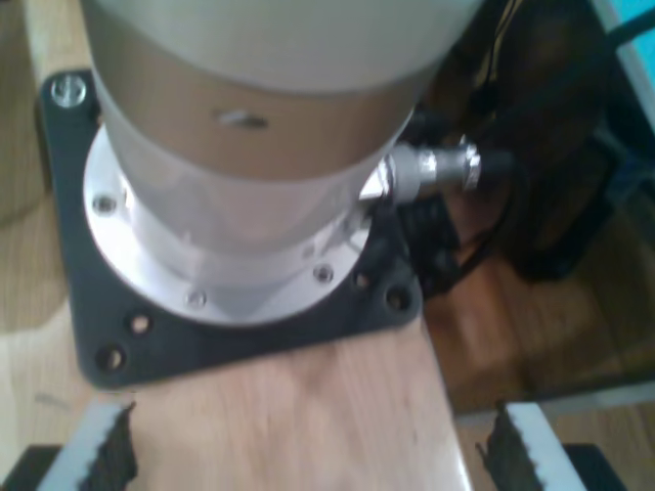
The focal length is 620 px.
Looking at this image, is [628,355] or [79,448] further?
[628,355]

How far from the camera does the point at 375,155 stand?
14.1 centimetres

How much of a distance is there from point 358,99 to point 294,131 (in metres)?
0.01

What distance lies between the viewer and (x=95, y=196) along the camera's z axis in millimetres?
252

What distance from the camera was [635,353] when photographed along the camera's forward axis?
123.6cm

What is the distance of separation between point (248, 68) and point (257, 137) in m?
0.02

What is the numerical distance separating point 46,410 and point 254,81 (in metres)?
0.18

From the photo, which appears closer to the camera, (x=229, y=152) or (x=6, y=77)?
(x=229, y=152)

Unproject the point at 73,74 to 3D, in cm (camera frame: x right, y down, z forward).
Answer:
(-11.2, -7.7, 27.6)

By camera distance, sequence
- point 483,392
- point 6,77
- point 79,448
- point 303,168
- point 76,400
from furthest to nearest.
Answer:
point 483,392, point 6,77, point 76,400, point 303,168, point 79,448

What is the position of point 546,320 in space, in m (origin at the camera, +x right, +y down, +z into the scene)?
(0.418, 0.136, 1.208)

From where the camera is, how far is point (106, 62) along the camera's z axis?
121 millimetres

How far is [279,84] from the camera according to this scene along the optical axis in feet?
0.34

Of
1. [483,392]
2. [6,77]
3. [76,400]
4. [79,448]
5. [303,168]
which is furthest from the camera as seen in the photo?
[483,392]

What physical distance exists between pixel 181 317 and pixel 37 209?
0.08 metres

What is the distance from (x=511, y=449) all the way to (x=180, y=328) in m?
0.15

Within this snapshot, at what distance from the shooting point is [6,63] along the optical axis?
279 mm

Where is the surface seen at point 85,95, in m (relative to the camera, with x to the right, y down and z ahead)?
(-0.106, -0.067, 0.274)

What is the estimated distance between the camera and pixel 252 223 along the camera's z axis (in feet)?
0.52

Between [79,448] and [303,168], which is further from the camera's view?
[303,168]

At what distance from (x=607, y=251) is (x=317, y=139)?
4.268ft

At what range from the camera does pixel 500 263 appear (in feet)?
4.03

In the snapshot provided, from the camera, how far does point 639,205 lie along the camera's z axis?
4.391ft
